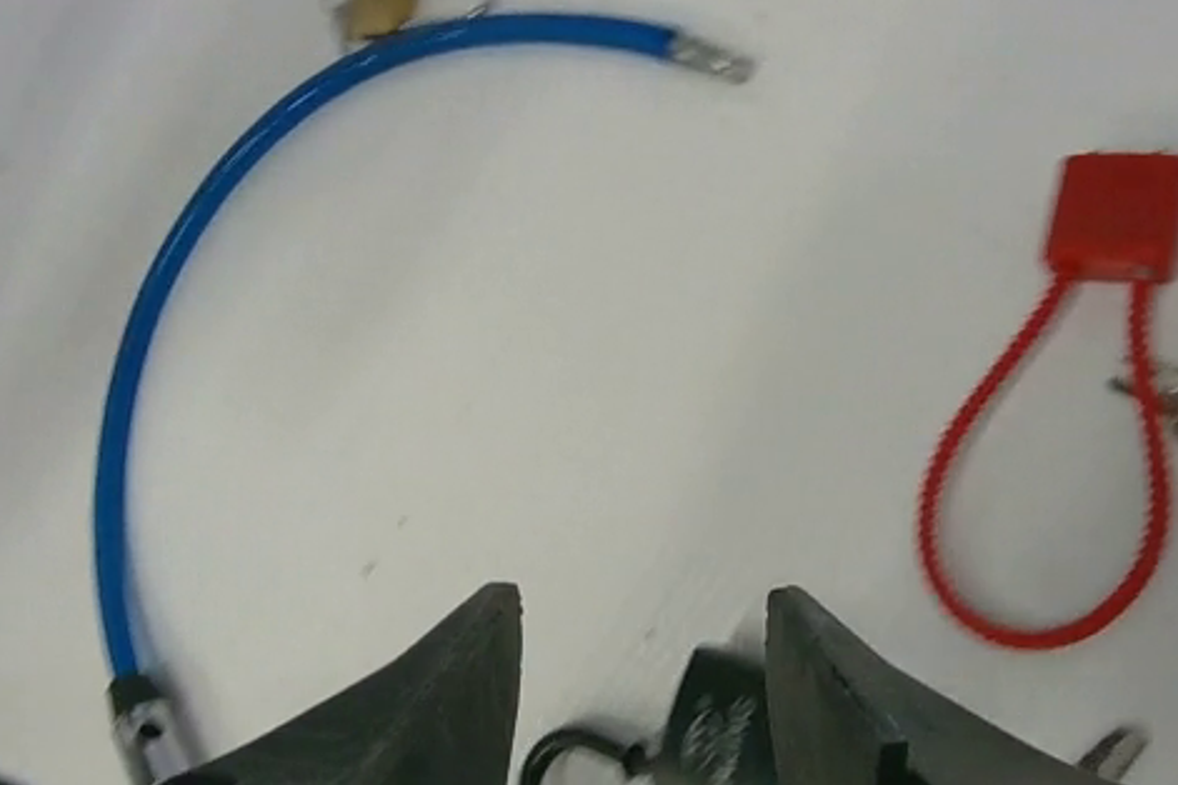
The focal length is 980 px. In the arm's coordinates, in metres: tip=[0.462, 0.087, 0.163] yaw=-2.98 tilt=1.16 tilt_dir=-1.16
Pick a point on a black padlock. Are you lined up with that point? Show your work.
Black padlock: pixel (714, 768)
Going straight down, the gripper lands at: (912, 656)
Gap right in the image ≈ -0.052 m
Gap up in the image ≈ -0.032 m
Image right, in the arm's axes = (cos(yaw), sin(yaw)) = (cos(-2.98), sin(-2.98)) = (-0.987, -0.161)
Image up, in the arm's axes = (-sin(yaw), cos(yaw)) = (0.161, -0.987)
Move = gap right * image right + gap up * image up = -0.052 * (-0.987, -0.161) + (-0.032) * (0.161, -0.987) = (0.046, 0.040) m
New position = tip + move = (0.462, 0.087) + (0.046, 0.040) = (0.508, 0.127) m
Length of the move = sqrt(0.046^2 + 0.040^2) = 0.061 m
Lined up (within 0.02 m)? 0.061 >= 0.02, so no
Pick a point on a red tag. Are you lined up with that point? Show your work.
Red tag: pixel (1124, 201)
Going straight down, the gripper lands at: (912, 656)
Gap right in the image ≈ 0.069 m
Gap up in the image ≈ 0.117 m
Image right, in the arm's axes = (cos(yaw), sin(yaw)) = (cos(-2.98), sin(-2.98)) = (-0.987, -0.161)
Image up, in the arm's axes = (-sin(yaw), cos(yaw)) = (0.161, -0.987)
Move = gap right * image right + gap up * image up = 0.069 * (-0.987, -0.161) + 0.117 * (0.161, -0.987) = (-0.049, -0.127) m
New position = tip + move = (0.462, 0.087) + (-0.049, -0.127) = (0.413, -0.040) m
Length of the move = sqrt((-0.049)^2 + (-0.127)^2) = 0.136 m
Lined up (within 0.02 m)? 0.136 >= 0.02, so no
